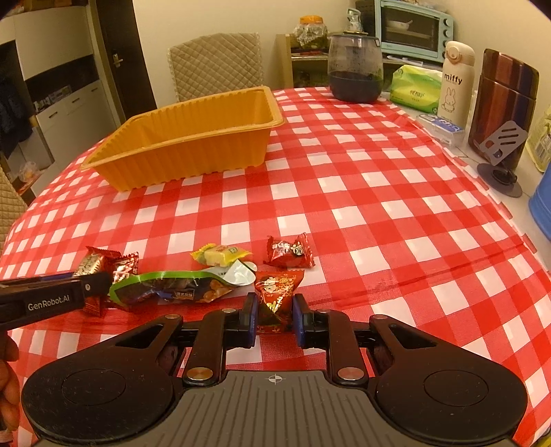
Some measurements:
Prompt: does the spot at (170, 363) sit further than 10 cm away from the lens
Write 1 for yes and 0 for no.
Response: 0

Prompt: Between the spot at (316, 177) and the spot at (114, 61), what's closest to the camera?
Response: the spot at (316, 177)

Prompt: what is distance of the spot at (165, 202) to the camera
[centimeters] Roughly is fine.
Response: ~29 cm

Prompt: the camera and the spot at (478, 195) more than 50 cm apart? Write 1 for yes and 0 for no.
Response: 0

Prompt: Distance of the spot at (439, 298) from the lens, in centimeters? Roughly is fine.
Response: ~17 cm

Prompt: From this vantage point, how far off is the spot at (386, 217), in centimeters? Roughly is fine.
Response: ~24 cm

